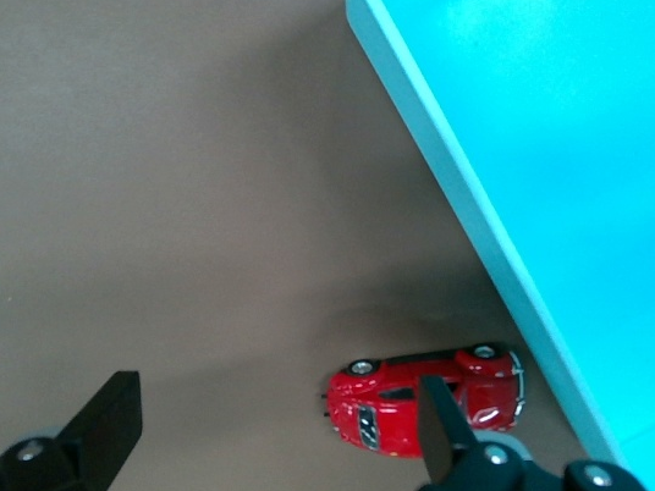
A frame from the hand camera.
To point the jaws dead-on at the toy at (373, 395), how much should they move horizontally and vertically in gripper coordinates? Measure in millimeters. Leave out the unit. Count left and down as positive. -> -43, 49
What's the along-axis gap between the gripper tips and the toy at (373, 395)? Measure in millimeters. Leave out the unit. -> 85
